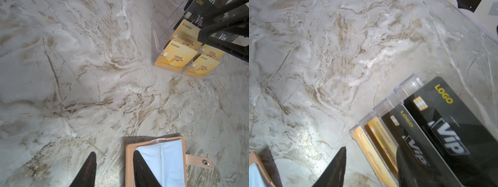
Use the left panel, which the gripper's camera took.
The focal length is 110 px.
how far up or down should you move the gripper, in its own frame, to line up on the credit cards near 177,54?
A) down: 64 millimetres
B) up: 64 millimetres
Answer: B)
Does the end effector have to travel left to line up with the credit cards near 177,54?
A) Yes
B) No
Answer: B)
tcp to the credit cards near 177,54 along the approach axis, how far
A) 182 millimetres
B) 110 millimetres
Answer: A)
